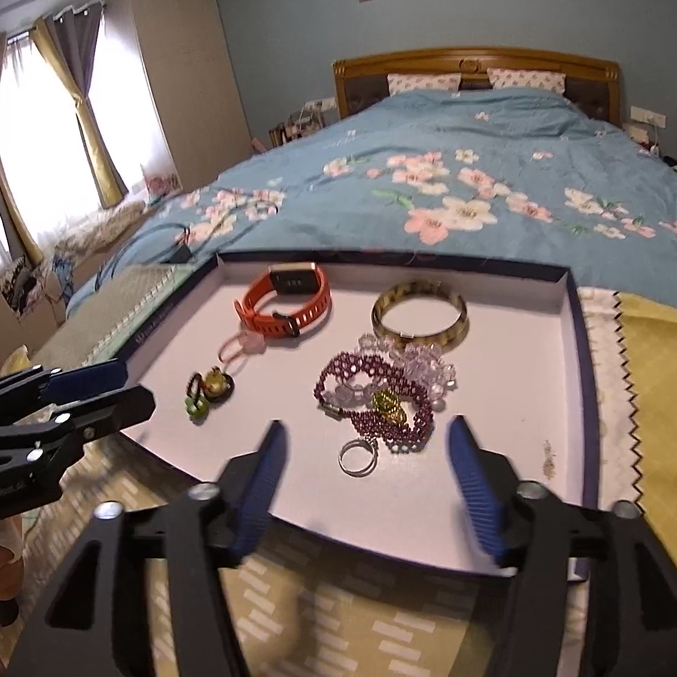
From the image, the width of the orange smartwatch is estimated at 7 centimetres.
Weighing the shallow white tray against the orange smartwatch for camera distance, the nearer is the shallow white tray.
